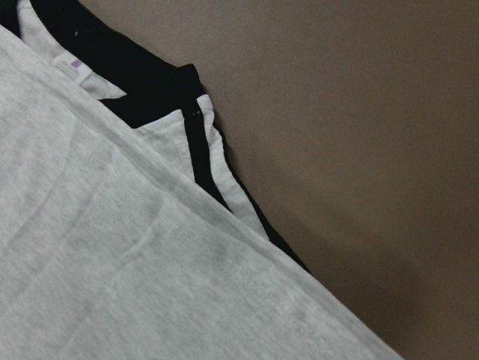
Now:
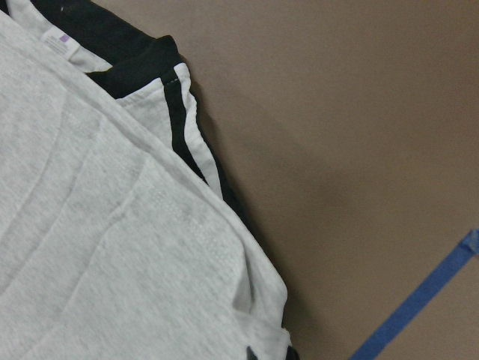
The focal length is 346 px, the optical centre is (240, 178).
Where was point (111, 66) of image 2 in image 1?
[124, 93]
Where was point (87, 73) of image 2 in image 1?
[100, 101]
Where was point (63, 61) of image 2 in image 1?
[77, 87]
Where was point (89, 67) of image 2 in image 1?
[100, 93]
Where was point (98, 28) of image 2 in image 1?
[116, 55]
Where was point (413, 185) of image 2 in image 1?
out of view
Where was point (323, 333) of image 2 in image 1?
out of view
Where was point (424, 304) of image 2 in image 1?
out of view
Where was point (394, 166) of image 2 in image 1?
out of view
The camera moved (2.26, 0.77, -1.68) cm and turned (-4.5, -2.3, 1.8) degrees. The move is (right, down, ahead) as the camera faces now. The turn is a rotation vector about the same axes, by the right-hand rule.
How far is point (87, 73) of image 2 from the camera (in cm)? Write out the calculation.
In image 1: (100, 101)
Lens distortion: small
With the camera's turn undone = (100, 101) rotated by (4.5, 2.3, -1.8) degrees = (111, 78)
Parallax in x = 111 - 87 = 24 px
Pixels from centre = 111 - 240 = -129 px
Depth = (focal length × move right - pixels from centre × move ahead) / parallax = (346 × 2.26 - (-129) × (-1.68)) / 24 = (781.96 - 216.72) / 24 = 565.24 / 24 = 23.6 cm
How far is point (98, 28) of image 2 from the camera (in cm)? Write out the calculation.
In image 1: (116, 55)
Lens distortion: small
With the camera's turn undone = (116, 55) rotated by (4.5, 2.3, -1.8) degrees = (124, 29)
Parallax in x = 124 - 98 = 26 px
Pixels from centre = 124 - 240 = -116 px
Depth = (focal length × move right - pixels from centre × move ahead) / parallax = (346 × 2.26 - (-116) × (-1.68)) / 26 = (781.96 - 194.88) / 26 = 587.08 / 26 = 22.6 cm
